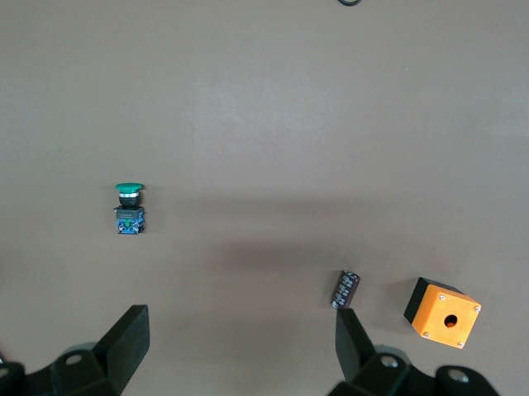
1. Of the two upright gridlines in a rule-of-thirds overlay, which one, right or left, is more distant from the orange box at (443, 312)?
left
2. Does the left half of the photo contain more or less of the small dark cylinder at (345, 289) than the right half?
less
